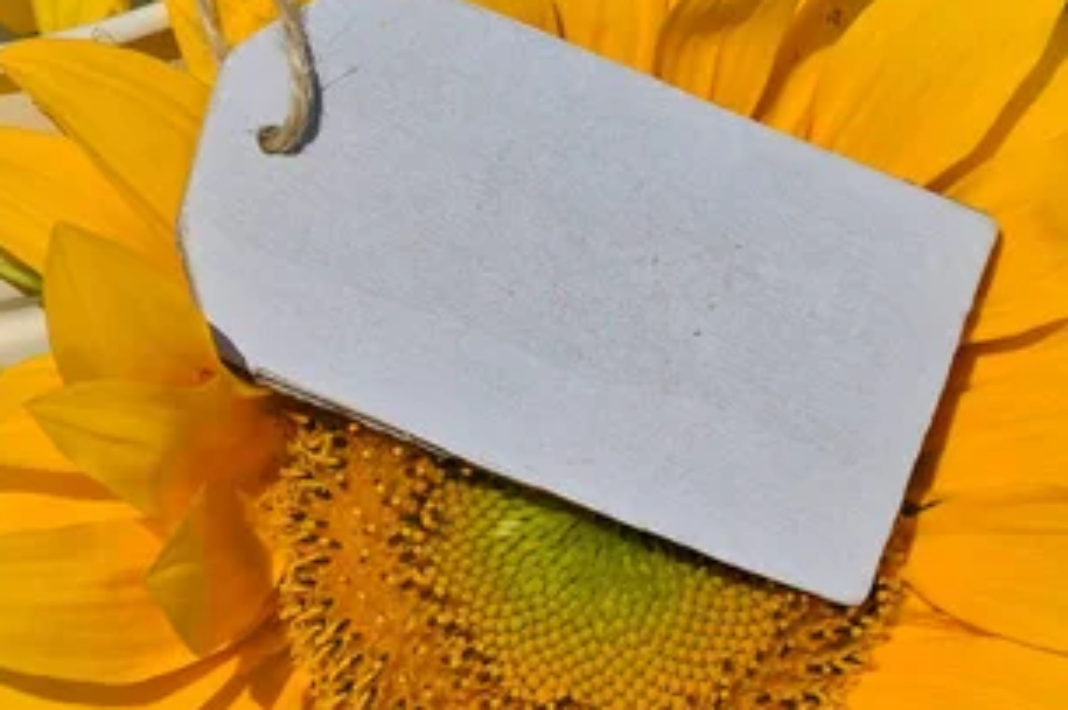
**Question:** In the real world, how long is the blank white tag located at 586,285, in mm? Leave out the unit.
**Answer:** 90

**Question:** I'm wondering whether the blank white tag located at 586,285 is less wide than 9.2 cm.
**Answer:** Yes.

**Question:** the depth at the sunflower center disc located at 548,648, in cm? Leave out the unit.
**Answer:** 40.8

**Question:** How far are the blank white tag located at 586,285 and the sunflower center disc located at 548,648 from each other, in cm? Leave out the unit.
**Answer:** 5.0

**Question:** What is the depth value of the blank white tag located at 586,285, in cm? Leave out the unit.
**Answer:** 38.5

